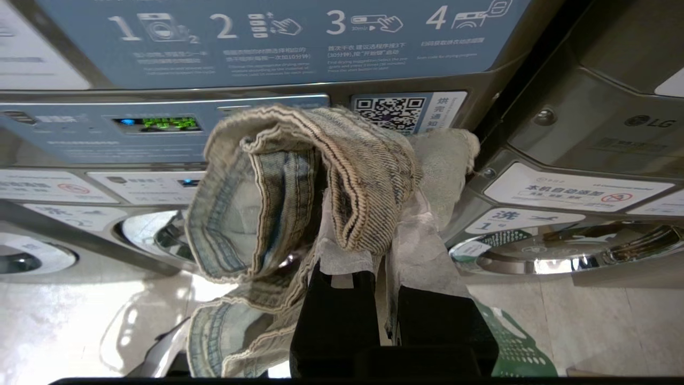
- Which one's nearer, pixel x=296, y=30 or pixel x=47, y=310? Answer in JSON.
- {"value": "pixel x=296, y=30"}
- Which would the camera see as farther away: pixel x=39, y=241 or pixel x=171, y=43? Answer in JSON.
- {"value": "pixel x=39, y=241"}
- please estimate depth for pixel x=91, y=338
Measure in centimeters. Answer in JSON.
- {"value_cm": 122.5}
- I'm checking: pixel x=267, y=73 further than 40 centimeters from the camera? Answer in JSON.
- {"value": false}
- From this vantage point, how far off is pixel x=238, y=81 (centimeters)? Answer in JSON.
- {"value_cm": 25.7}
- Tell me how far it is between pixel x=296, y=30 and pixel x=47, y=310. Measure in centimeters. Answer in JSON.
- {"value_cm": 156.0}
